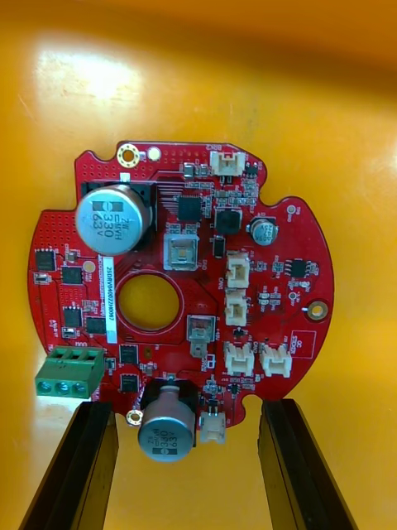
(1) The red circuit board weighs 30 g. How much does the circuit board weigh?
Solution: 30 g
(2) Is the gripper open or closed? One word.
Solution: Open
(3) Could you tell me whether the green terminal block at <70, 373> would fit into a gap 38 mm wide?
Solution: yes
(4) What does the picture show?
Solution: A roughly round red circuit board with a hole in the middle lies on a smooth yellow-orange surface, with two dark gripper fingers at the bottom of the view.
